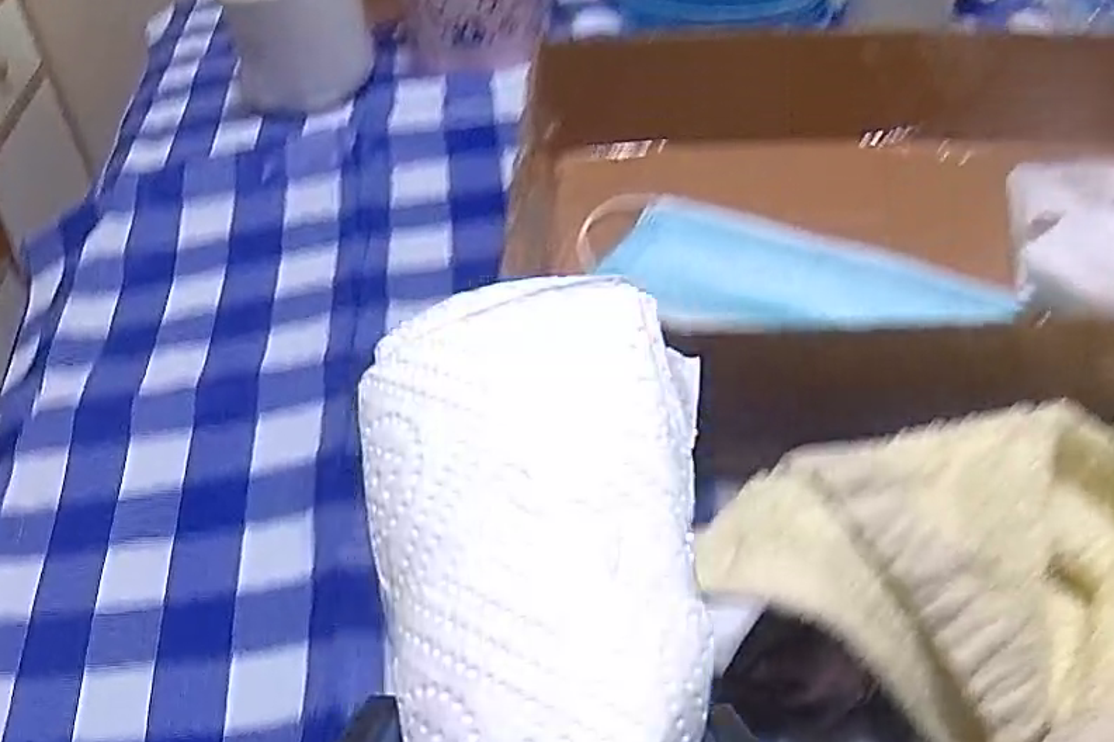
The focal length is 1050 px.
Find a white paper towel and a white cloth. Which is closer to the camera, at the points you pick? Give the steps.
White paper towel: pixel (527, 419), depth ≈ 15.8 cm
White cloth: pixel (1097, 235), depth ≈ 33.7 cm
Depths: 15.8 < 33.7
Answer: white paper towel
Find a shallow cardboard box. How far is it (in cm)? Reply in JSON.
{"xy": [878, 139], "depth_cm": 47.2}
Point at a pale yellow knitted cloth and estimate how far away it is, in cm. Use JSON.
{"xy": [1036, 583], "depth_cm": 24.5}
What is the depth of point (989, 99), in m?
0.451
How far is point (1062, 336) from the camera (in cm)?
29.2
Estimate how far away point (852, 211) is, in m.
0.440
